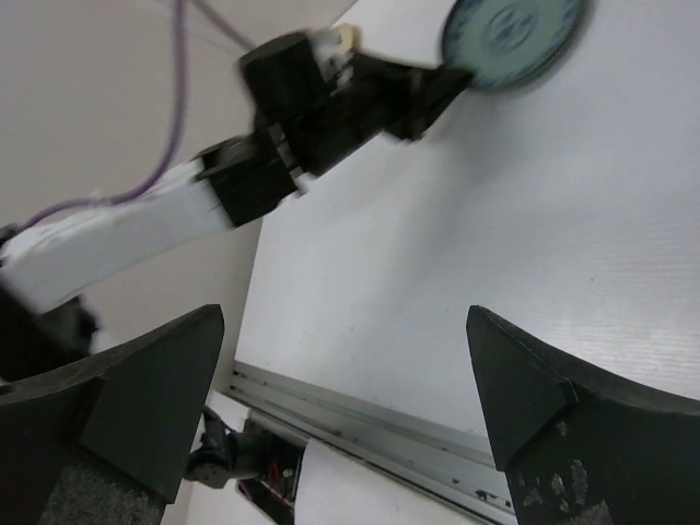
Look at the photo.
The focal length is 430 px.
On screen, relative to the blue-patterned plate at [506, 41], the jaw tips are lower.
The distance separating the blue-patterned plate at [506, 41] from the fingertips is 408 millimetres.
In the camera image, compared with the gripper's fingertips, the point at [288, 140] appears higher.
